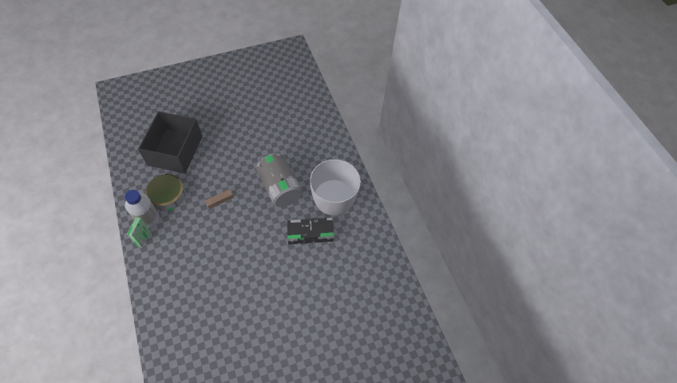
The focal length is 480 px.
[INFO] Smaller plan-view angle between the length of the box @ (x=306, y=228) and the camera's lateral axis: 5 degrees
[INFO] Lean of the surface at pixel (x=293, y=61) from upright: 90 degrees
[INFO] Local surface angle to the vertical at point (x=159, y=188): 90 degrees
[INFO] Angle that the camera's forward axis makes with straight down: 30 degrees
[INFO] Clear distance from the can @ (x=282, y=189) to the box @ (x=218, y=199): 73 mm
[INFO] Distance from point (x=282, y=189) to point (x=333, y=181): 149 mm
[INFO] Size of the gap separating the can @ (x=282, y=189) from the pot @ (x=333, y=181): 21 mm
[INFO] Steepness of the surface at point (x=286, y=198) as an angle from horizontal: 90 degrees
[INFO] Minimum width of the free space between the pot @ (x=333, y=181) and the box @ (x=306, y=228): 16 mm
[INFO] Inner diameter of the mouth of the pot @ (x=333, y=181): 111 mm
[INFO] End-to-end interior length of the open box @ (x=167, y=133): 111 mm
